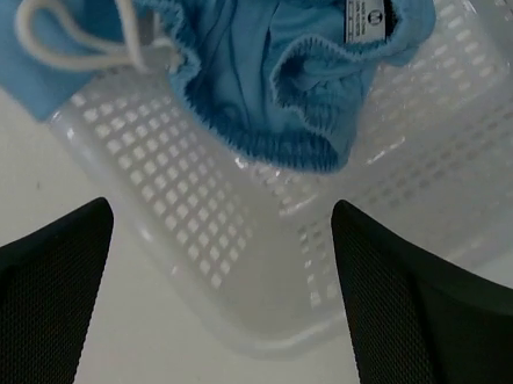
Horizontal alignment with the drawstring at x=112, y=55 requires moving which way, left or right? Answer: left
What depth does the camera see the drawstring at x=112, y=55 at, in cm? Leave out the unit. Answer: 23.6
